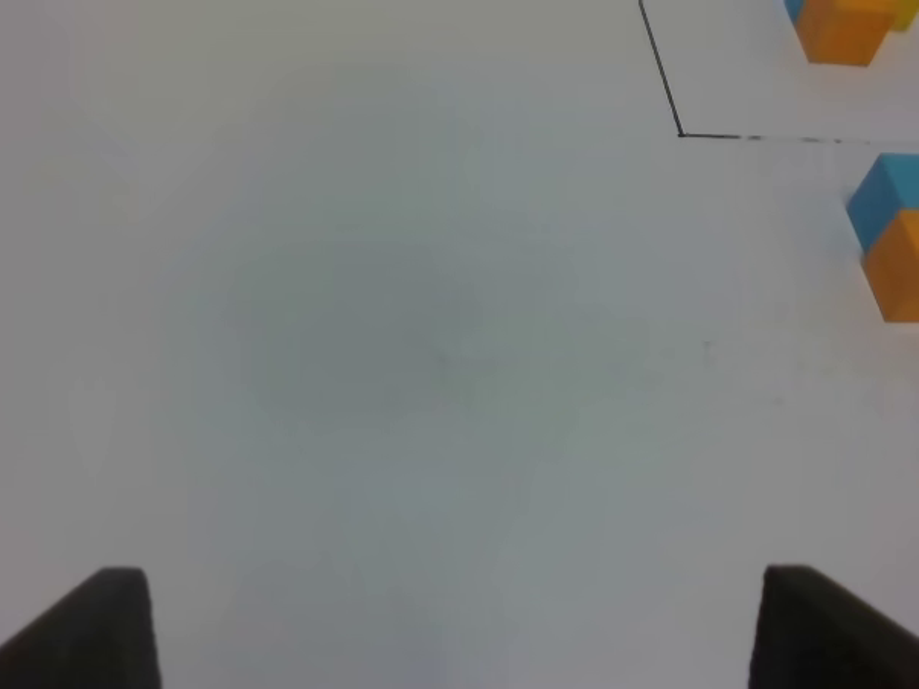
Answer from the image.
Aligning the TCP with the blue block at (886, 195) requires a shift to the right.
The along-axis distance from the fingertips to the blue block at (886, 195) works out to 14.5 inches.
